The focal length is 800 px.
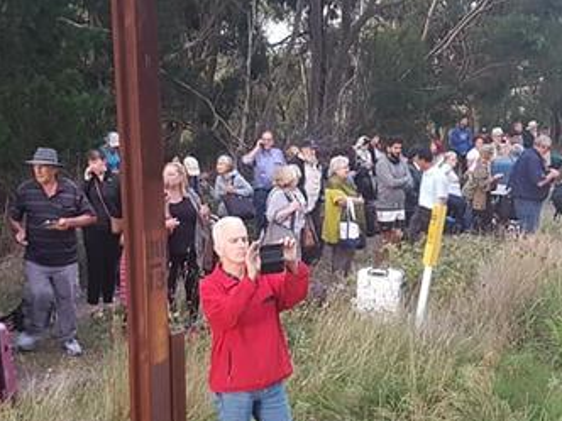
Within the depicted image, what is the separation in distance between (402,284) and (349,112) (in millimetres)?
12850

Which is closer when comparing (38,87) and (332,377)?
(332,377)

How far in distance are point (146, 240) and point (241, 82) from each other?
15.5 metres

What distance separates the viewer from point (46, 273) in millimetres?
6450

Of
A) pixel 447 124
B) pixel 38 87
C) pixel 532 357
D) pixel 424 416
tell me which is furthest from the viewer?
pixel 447 124

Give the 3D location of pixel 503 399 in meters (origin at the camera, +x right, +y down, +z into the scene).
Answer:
(1.38, 1.17, 4.93)

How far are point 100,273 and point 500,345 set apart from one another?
12.5 feet

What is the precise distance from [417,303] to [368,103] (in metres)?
13.1

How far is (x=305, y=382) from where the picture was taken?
16.1ft

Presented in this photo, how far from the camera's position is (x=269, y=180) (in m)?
10.9

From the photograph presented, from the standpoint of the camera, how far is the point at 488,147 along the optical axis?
1152cm

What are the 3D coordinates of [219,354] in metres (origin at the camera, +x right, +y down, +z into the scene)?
(-0.28, 0.65, 3.57)

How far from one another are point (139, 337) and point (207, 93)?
14.1 m

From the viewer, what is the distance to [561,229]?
407 inches

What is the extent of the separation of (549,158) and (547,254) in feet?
11.6

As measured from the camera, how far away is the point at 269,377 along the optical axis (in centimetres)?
359

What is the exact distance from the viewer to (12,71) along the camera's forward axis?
9.07 metres

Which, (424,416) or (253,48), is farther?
(253,48)

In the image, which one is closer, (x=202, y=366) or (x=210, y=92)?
(x=202, y=366)

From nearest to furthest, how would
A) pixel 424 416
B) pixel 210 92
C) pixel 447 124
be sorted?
pixel 424 416, pixel 210 92, pixel 447 124

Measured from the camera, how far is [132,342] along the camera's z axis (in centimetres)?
242

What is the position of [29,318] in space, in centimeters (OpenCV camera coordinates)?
(-216, 93, 684)

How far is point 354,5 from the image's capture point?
63.7 ft
